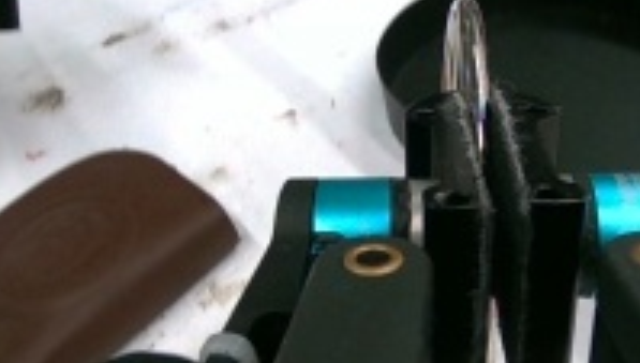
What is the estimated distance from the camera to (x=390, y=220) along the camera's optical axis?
89mm

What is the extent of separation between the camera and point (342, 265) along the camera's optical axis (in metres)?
0.07

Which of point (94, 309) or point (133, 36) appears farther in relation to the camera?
point (133, 36)

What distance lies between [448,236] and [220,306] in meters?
0.20

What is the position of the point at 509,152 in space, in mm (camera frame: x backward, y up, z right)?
(-93, 4, 26)

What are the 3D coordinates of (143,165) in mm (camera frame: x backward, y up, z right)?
(-314, 7, -74)

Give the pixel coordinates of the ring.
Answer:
(464, 69)

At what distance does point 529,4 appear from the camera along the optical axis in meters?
0.38

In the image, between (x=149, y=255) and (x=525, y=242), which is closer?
(x=525, y=242)

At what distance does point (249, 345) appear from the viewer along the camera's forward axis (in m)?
0.07

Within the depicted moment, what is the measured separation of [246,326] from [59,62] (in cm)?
42.4

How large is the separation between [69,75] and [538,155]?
403 millimetres

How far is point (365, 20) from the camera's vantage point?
42.3 centimetres

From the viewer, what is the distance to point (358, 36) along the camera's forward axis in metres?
0.41

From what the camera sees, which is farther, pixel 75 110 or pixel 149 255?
pixel 75 110

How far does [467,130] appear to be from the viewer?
0.10m

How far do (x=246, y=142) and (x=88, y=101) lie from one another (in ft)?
0.38

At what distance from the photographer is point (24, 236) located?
0.29m
